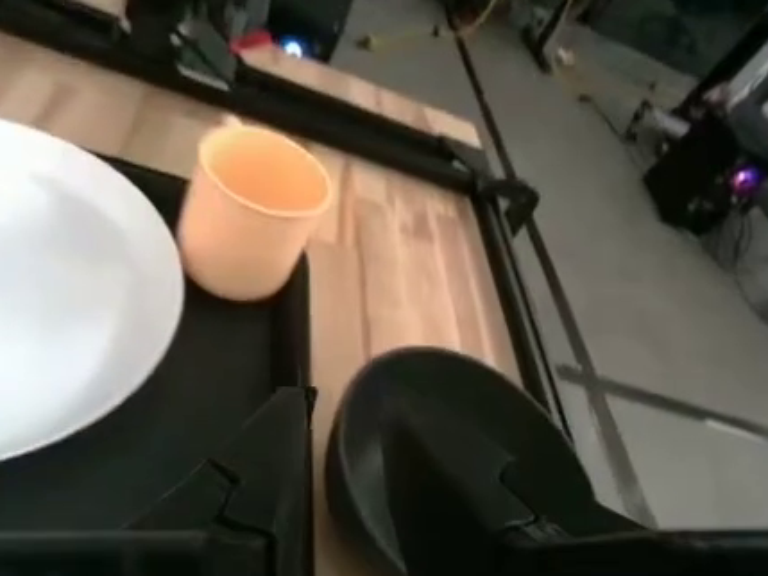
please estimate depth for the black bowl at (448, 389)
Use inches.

Looks like 13.9 inches.

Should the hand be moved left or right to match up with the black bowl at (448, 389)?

right

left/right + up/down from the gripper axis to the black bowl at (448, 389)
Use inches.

Shift 3.1 inches to the right and 4.2 inches down.

